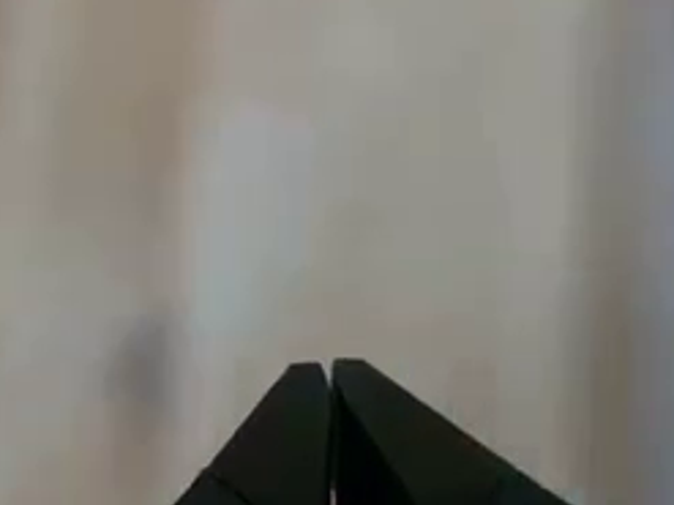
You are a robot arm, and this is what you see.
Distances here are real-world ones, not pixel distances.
The distance of the spot at pixel (181, 271) from the spot at pixel (407, 459) is about 13 cm.
Ranking the spot at pixel (315, 479) and the spot at pixel (148, 151) by depth, the farther comes out as the spot at pixel (148, 151).
The spot at pixel (181, 271) is at a depth of 20 cm.
Comparing the spot at pixel (407, 459) and the spot at pixel (443, 388), the more distant object is the spot at pixel (443, 388).
Relative to the camera, the spot at pixel (639, 1) sits at a depth of 20 cm.
